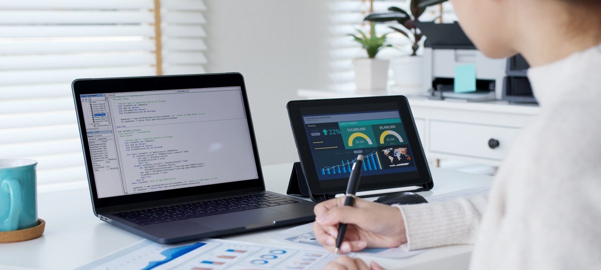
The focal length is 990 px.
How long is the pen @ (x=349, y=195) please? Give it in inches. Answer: 5.5 in
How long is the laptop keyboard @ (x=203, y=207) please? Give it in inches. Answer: 10.5 in
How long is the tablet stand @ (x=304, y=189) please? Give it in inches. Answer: 8.9 in
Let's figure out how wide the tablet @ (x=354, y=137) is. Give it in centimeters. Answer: 21.5 cm
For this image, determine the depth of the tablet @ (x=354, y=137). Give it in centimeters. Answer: 158.3 cm
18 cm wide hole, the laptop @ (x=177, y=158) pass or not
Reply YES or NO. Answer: NO
